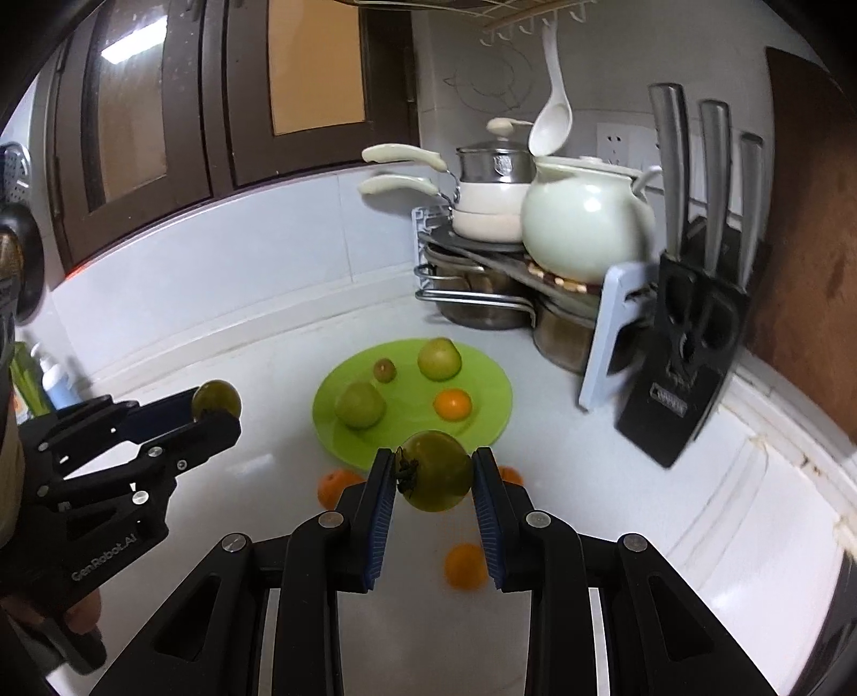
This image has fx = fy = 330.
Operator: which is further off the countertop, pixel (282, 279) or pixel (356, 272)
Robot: Pixel (282, 279).
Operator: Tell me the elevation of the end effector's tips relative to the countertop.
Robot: 0.148 meters.
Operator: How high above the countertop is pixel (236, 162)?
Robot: 0.314 meters.
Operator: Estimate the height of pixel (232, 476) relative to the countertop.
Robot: 0.000 meters.
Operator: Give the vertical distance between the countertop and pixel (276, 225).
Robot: 0.184 meters.
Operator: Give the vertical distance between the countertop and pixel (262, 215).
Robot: 0.207 meters.
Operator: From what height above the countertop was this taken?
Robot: 0.254 meters.
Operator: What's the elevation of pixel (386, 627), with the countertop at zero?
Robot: 0.000 meters.
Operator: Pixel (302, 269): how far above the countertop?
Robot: 0.096 meters.
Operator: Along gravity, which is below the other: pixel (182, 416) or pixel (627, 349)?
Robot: Pixel (627, 349).
